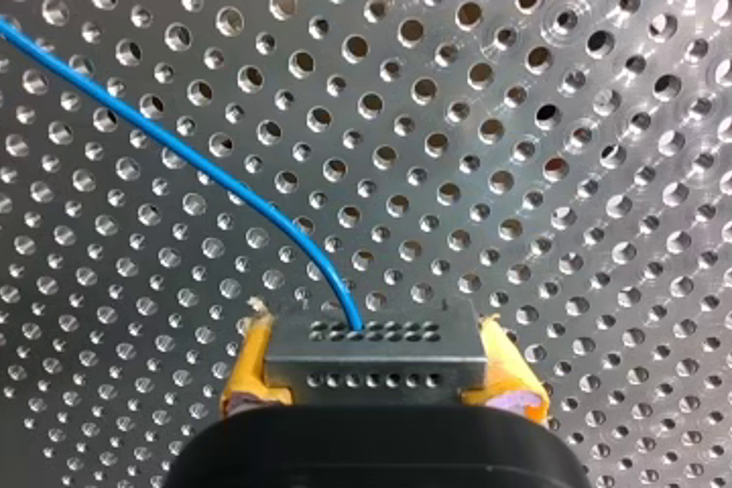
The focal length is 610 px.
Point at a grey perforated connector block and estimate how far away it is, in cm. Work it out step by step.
Position in the image: (411, 360)
Opposite edges: (269, 351), (482, 351)
Size in pixels = 482 − 269 = 213 px
Real size ≈ 3.8 cm
Distance from the camera = focal length × real size / size in pixels = 610 × 3.8 / 213 = 10.9 cm
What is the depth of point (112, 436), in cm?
31.2
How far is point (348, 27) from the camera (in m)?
0.213
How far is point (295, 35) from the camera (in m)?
0.216
